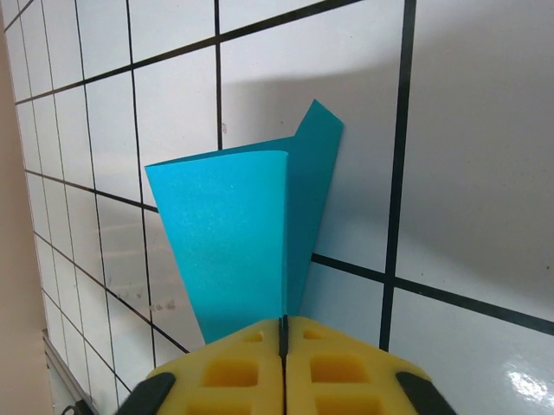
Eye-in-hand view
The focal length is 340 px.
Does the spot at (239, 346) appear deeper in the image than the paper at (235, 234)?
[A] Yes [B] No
B
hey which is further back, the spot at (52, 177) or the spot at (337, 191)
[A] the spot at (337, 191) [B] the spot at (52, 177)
B
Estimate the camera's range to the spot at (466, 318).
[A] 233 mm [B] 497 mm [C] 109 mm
C
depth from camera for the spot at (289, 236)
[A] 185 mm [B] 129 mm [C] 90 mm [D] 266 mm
B
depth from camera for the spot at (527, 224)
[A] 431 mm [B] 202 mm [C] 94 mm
C
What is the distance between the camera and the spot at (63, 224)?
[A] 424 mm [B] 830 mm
A
